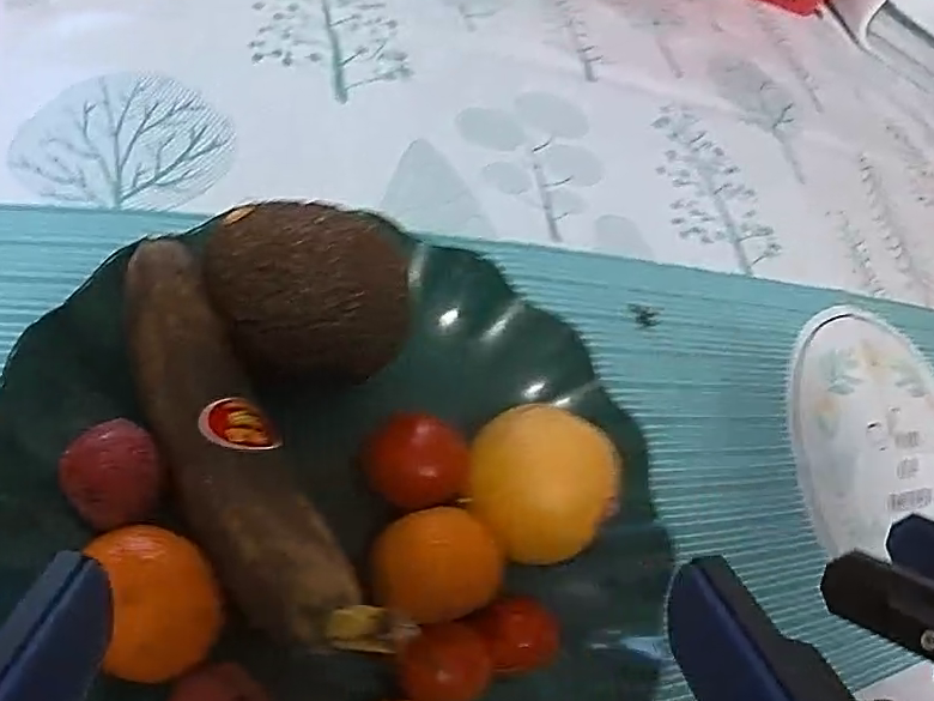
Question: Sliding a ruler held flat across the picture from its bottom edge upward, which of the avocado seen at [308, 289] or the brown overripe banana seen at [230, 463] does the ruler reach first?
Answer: the brown overripe banana

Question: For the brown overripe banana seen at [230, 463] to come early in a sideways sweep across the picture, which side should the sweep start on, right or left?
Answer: left

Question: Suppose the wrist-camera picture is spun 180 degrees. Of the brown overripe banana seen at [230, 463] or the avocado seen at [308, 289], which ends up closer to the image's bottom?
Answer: the avocado

